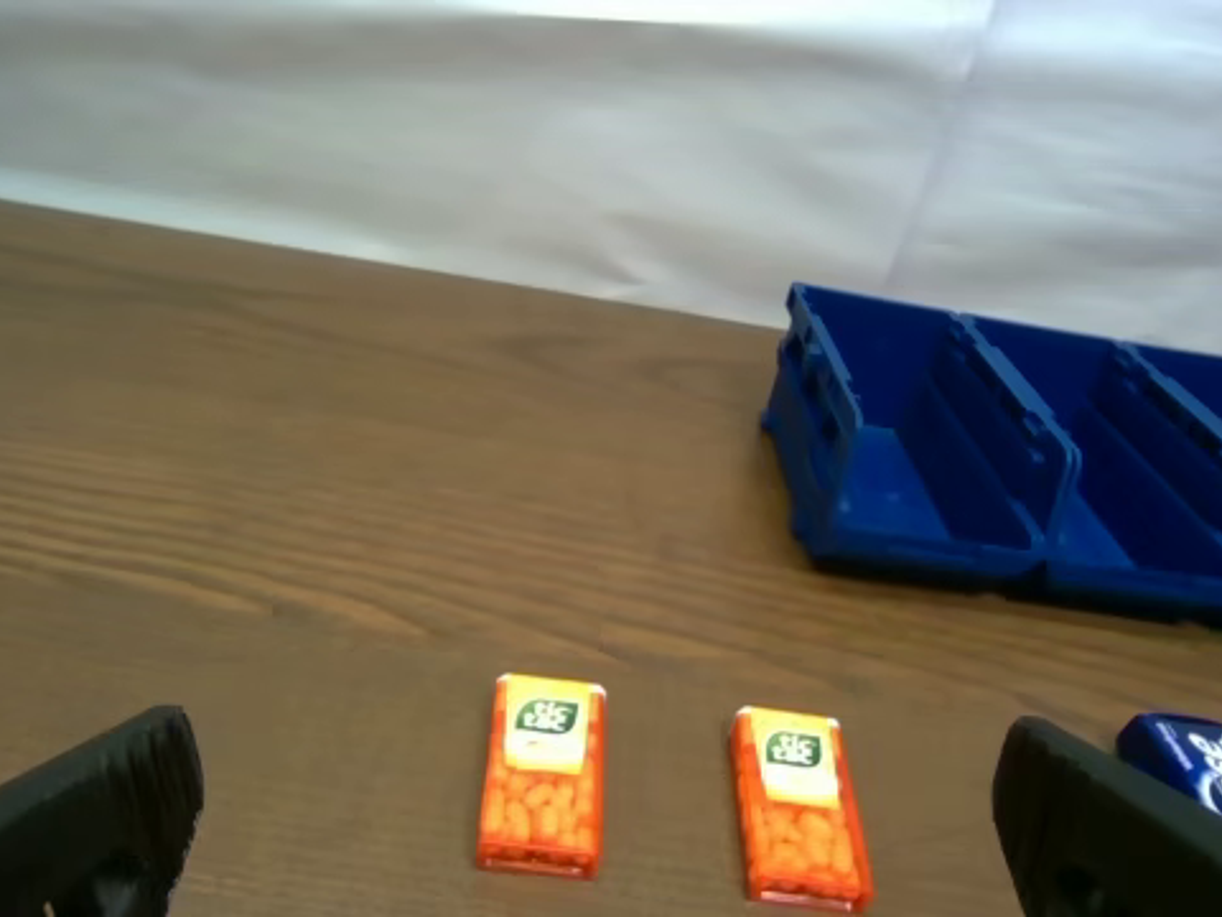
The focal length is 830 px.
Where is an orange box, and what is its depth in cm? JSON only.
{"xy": [543, 762], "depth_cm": 26.1}
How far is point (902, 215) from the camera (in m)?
0.55
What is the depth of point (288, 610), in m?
0.32
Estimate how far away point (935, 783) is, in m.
0.29
